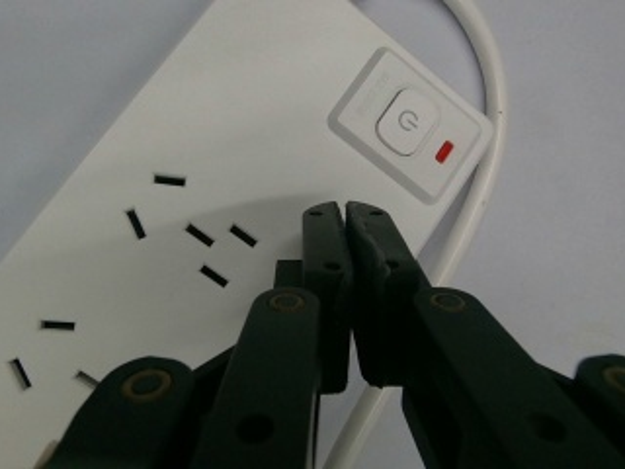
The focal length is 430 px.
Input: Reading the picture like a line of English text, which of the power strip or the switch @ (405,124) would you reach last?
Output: the switch
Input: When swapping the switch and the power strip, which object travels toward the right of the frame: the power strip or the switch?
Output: the power strip
